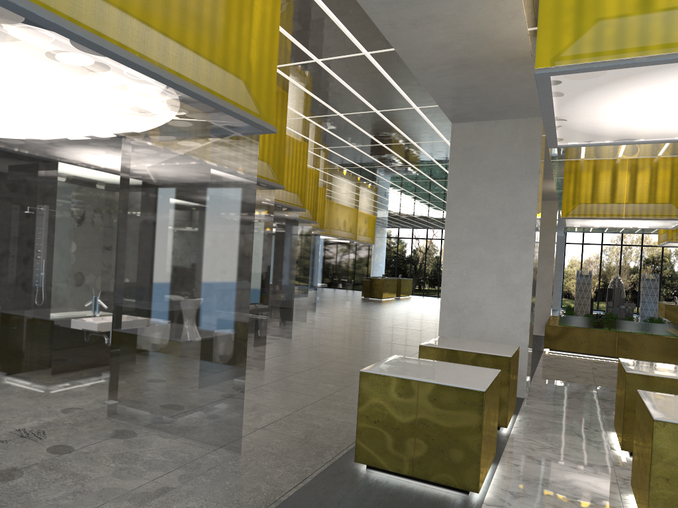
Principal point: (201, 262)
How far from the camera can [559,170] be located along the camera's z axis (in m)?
18.8

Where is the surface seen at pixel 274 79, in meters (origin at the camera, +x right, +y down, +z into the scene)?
(0.87, -2.18, 6.70)

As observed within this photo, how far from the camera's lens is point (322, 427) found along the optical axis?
8.03 meters

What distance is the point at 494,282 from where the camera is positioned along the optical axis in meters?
11.1

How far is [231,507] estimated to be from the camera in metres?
5.28

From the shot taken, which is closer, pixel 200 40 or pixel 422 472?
pixel 200 40

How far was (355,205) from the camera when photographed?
33.7 meters

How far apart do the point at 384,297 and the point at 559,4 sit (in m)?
37.4

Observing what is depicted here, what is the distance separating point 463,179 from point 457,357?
4.46 m

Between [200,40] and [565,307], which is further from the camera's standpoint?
[565,307]

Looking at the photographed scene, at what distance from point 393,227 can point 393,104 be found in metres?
39.5

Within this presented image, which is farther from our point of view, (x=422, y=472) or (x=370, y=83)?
(x=370, y=83)

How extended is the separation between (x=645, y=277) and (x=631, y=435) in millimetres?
14142

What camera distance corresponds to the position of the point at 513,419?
30.0ft

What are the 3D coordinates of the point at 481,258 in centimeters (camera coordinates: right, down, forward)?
(555, -9, 1123)

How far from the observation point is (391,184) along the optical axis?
24.2 m

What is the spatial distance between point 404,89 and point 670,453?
8.17 meters

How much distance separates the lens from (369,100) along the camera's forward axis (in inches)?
480

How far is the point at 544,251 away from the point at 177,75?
2222 cm

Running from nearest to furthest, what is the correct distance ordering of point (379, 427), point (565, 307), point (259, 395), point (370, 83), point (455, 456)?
1. point (455, 456)
2. point (379, 427)
3. point (259, 395)
4. point (370, 83)
5. point (565, 307)

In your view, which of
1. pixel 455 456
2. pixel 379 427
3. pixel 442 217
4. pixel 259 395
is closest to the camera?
pixel 455 456

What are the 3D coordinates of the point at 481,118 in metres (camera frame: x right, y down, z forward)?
(5.47, -2.83, 11.05)

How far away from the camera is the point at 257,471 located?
6217mm
